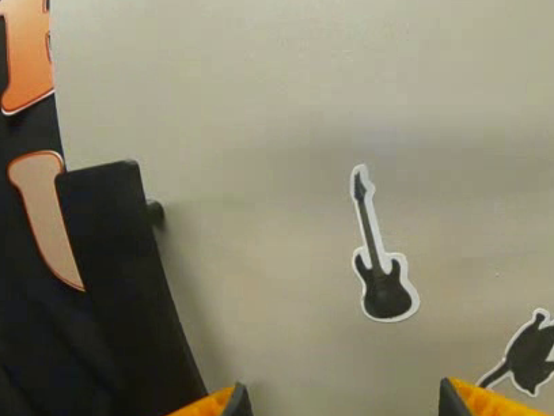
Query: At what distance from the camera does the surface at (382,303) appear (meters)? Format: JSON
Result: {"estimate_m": 0.145}
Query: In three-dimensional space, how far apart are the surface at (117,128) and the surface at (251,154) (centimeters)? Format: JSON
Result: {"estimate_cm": 5.3}
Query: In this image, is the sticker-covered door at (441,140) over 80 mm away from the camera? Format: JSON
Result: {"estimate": true}
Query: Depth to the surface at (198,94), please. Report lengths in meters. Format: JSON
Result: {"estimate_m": 0.144}
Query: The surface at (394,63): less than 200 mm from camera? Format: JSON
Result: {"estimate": true}
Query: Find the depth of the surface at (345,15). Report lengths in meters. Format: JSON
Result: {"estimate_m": 0.132}
